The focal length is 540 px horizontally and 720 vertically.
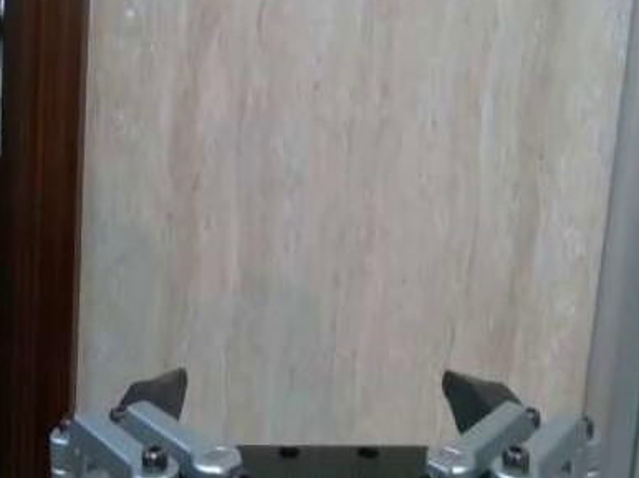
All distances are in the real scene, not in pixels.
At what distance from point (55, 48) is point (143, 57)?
2.84 inches

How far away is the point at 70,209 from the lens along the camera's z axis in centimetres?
45.0

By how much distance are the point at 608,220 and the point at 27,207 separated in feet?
1.780

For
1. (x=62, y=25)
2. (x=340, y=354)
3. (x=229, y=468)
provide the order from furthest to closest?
(x=340, y=354) > (x=62, y=25) > (x=229, y=468)

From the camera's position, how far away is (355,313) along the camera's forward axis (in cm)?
51.6

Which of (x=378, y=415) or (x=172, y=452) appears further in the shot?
(x=378, y=415)

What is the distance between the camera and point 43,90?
1.432 feet

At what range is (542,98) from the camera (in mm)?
514

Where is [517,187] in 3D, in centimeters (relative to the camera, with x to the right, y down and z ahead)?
(18.8, -3.7, 52.2)

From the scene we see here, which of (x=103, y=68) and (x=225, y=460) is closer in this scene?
(x=225, y=460)

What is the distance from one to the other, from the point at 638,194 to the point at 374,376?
27.6 centimetres

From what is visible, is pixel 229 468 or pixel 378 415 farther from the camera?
pixel 378 415

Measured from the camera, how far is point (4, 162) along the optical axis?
0.543m

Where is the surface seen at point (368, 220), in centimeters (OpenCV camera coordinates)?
(4.4, -1.3, 50.6)

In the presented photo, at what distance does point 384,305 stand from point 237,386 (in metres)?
0.152

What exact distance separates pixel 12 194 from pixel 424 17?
38.7cm

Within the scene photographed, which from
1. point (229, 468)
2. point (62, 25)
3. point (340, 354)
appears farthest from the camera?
point (340, 354)

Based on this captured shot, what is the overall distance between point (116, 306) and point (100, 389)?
2.46 inches

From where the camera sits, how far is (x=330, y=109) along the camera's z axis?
48.9 cm

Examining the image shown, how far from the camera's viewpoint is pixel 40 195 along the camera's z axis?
446mm

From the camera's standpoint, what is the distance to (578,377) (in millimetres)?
555

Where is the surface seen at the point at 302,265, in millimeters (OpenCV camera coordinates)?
(-18, 18, 503)

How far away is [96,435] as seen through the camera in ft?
0.449
